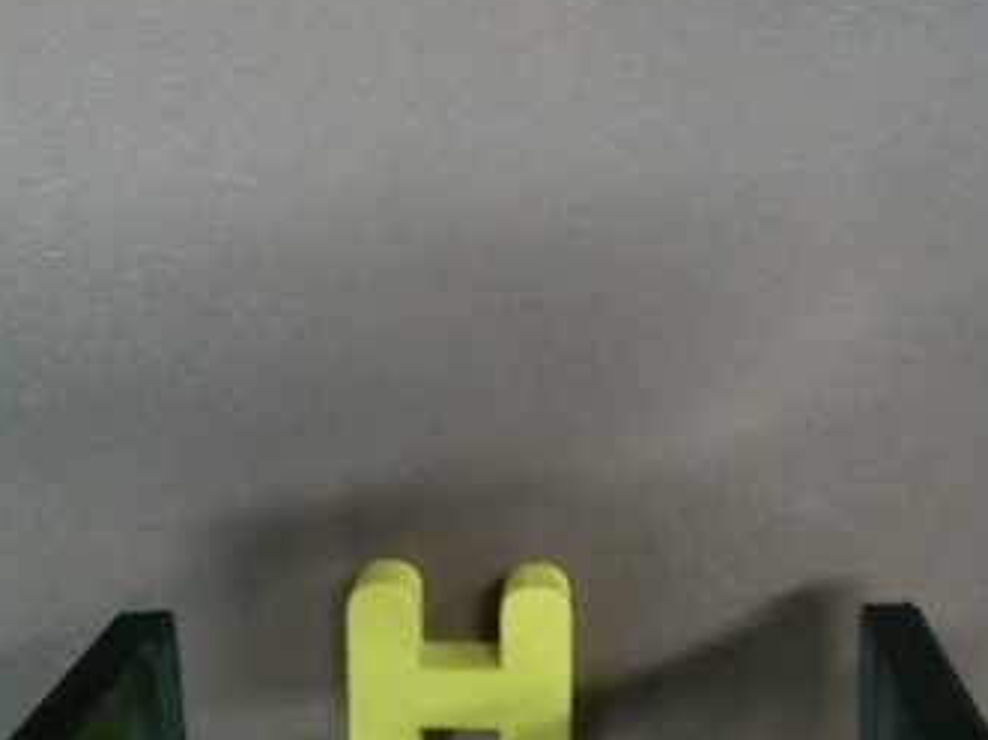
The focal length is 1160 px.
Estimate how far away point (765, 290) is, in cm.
15.2
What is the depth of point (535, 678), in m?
0.150
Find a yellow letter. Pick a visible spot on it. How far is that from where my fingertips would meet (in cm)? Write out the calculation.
Where the fingertips would meet: pixel (522, 622), depth ≈ 16.4 cm
Yellow letter: pixel (407, 687), depth ≈ 15.0 cm
Forward = object depth − fingertip depth = 15.0 − 16.4 = -1.4 cm
Right of the fingertips ≈ -1.4 cm
Down from the fingertips ≈ 0.4 cm
Straight-line distance = √(forward² + right² + down²) = √((-1.4)² + (-1.4)² + 0.4²) = 2.0 cm
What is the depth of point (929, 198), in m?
0.151
